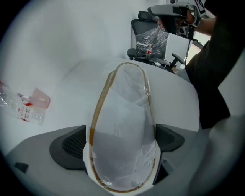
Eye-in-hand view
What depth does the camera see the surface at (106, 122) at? approx. 0.098 metres
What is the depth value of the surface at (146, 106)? approx. 0.111 metres
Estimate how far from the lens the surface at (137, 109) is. approx. 0.106 metres
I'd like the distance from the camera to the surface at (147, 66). approx. 0.186 metres
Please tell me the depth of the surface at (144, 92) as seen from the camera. approx. 0.125 metres
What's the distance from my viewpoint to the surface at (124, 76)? approx. 0.150 metres
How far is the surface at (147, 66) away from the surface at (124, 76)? approx. 0.109 metres
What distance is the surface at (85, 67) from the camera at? approx. 0.231 metres
